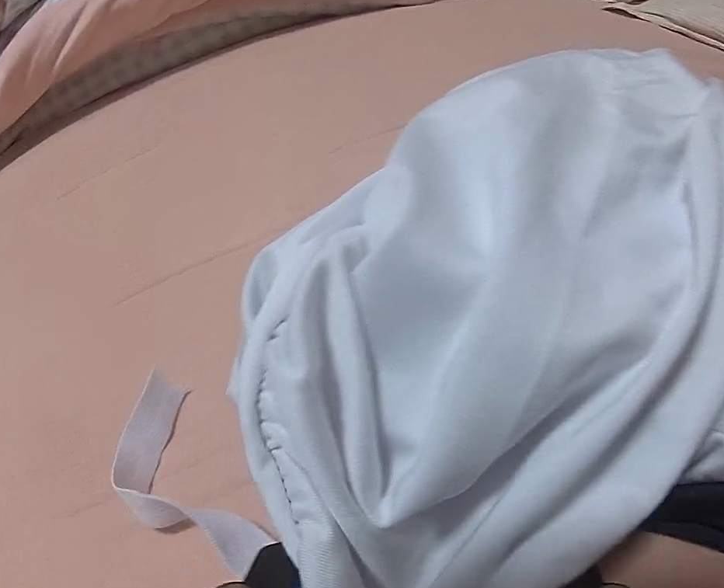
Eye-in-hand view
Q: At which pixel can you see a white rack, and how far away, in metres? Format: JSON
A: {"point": null, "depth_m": null}
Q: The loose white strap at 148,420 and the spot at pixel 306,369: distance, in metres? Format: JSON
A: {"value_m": 0.108}
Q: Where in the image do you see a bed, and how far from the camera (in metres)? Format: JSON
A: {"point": [40, 329], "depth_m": 0.229}
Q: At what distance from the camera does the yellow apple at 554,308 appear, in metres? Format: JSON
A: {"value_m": null}
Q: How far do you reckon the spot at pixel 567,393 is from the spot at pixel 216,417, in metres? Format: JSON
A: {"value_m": 0.121}
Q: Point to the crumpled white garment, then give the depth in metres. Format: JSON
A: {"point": [546, 329], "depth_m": 0.079}
